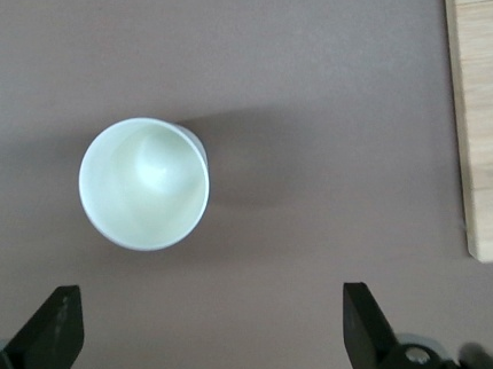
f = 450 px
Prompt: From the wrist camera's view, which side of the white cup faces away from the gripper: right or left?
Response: Left

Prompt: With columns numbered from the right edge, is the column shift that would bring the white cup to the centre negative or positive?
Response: Negative

